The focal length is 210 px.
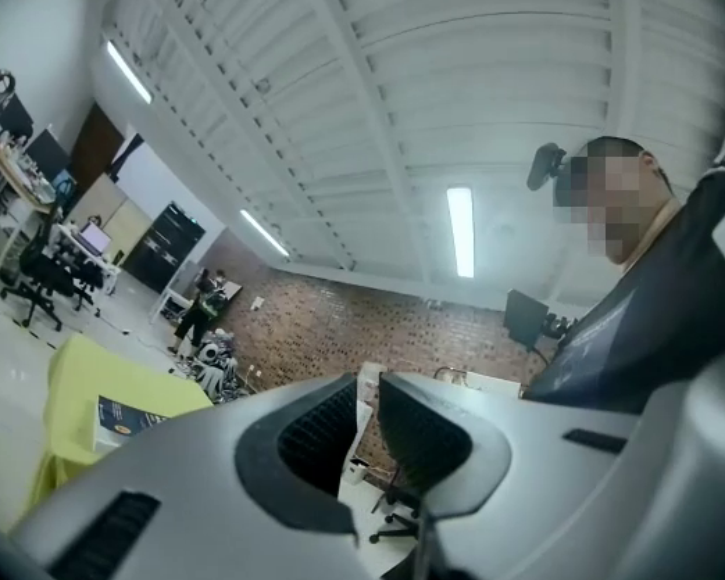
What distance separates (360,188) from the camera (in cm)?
222.2

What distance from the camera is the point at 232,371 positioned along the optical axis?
3364 millimetres

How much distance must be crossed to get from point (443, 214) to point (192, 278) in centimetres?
812.4

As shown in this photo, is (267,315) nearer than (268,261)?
Yes

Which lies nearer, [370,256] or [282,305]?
[370,256]

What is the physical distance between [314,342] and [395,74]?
347.7 centimetres

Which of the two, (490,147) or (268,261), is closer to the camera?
(490,147)

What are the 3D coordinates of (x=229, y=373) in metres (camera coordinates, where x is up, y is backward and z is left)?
(-1.496, -3.247, 2.288)

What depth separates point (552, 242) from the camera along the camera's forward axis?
169.9cm

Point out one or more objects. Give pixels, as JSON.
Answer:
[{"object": "book", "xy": [128, 418]}, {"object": "table", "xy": [75, 379]}]

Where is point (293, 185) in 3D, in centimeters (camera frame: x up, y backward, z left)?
(137.5, -250.9, 92.2)

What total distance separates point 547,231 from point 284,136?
2.986 metres

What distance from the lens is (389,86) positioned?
3.795 feet

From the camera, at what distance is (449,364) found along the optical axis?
2.386m

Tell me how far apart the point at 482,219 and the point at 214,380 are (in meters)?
3.602

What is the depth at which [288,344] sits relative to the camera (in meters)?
3.541

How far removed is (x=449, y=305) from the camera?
274.7 centimetres

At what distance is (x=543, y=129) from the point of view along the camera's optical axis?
3.099 feet
